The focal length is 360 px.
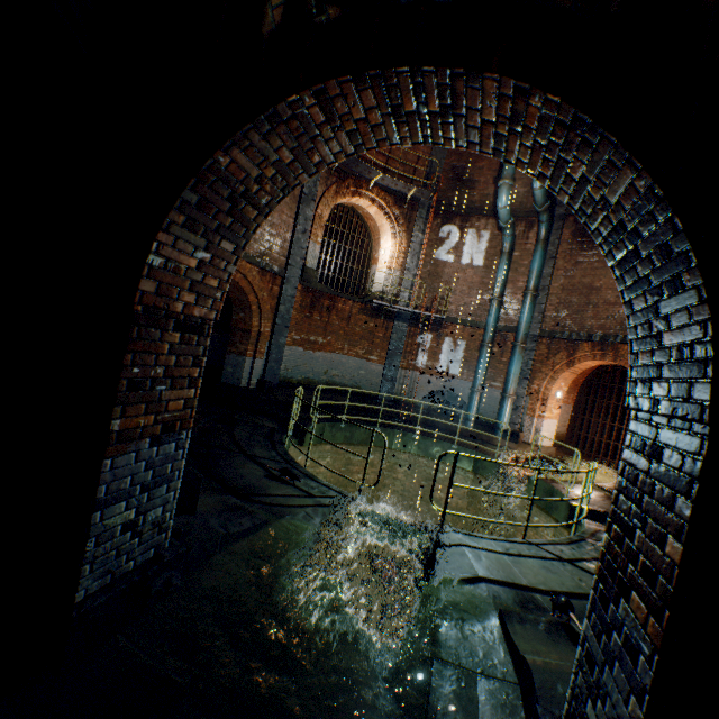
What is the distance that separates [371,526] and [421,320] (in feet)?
29.1

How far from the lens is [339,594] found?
3984mm

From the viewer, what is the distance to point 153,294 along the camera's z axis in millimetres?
2504

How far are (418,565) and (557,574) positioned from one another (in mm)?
1934

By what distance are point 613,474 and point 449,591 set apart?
44.4ft

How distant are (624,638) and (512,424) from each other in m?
13.9

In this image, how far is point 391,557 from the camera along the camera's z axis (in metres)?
5.25

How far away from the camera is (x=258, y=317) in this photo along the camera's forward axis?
43.0 ft

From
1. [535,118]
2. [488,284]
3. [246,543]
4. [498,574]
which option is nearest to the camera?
[535,118]

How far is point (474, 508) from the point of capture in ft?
40.7

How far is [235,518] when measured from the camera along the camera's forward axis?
4.46m

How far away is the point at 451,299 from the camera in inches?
645

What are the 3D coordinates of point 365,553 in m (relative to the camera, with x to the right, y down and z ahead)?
(0.09, 2.75, 5.10)

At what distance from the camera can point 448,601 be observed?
405 centimetres

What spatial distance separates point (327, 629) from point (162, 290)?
3399 mm

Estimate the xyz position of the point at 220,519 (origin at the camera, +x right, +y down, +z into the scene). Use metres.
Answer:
(-1.66, 1.92, 4.30)

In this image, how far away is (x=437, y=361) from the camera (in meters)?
16.4

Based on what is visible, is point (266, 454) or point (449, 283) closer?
point (266, 454)

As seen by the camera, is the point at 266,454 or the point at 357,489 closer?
the point at 266,454

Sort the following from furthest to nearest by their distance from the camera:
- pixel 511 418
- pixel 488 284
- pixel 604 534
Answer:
pixel 488 284 → pixel 511 418 → pixel 604 534

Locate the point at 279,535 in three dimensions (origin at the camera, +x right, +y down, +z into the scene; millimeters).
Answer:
(-1030, 2254, 4609)

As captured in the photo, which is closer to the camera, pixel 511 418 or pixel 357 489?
pixel 357 489

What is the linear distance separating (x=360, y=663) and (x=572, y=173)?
4.08 metres
